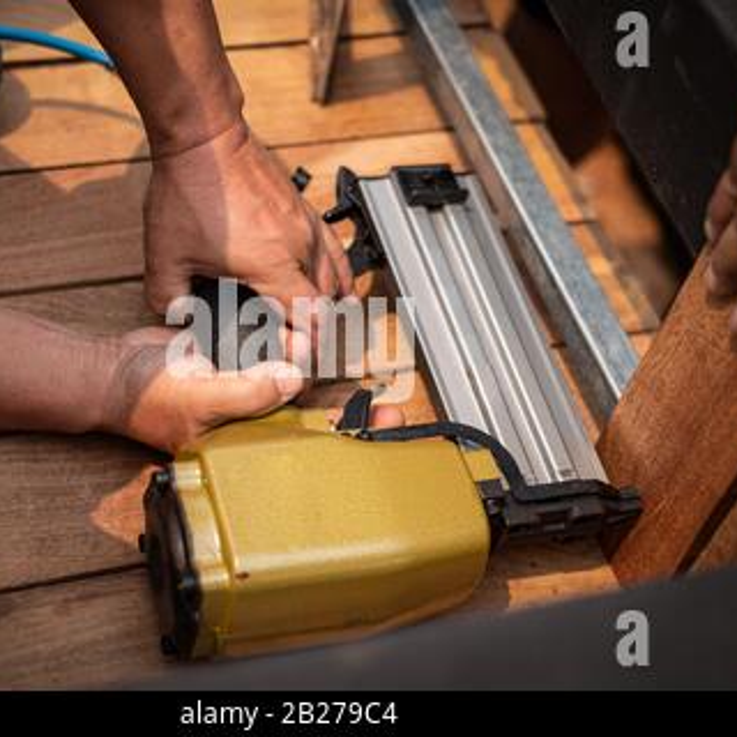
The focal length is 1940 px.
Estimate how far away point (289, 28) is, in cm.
159.6
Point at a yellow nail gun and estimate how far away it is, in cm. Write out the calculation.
Pixel: (367, 484)
Opposite edges: (192, 655), (528, 305)
Apparent size = √((528 - 192)² + (655 - 305)²) = 485 px
Real size ≈ 29.0 cm
Depth = focal length × real size / apparent size = 1940 × 29.0 / 485 = 116.0 cm
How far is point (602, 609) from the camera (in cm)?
84.7
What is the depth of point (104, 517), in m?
1.242
